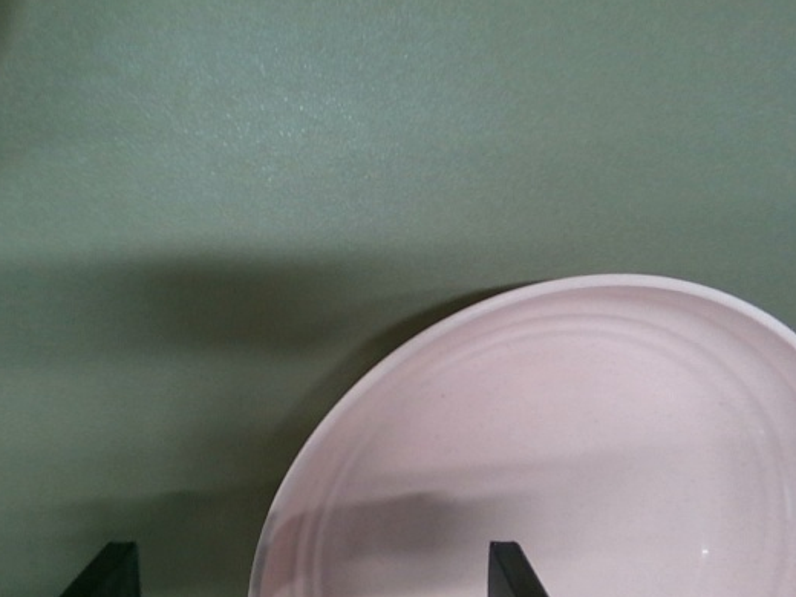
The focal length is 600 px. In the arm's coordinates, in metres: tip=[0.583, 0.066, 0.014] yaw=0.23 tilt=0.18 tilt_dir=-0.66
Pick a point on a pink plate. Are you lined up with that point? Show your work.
Pink plate: at (634, 427)
Where the gripper would land: (312, 525)
Error right in the image ≈ 0.104 m
Error up in the image ≈ 0.023 m
Image right, in the arm's axes = (cos(yaw), sin(yaw)) = (cos(0.23), sin(0.23)) = (0.974, 0.228)
Image up, in the arm's axes = (-sin(yaw), cos(yaw)) = (-0.228, 0.974)
Move = error right * image right + error up * image up = 0.104 * (0.974, 0.228) + 0.023 * (-0.228, 0.974) = (0.096, 0.046) m
Goal = tip + move = (0.583, 0.066) + (0.096, 0.046) = (0.679, 0.112) m
Length of the move = sqrt(0.096^2 + 0.046^2) = 0.106 m
Lined up (within 0.02 m)? 0.106 >= 0.02, so no
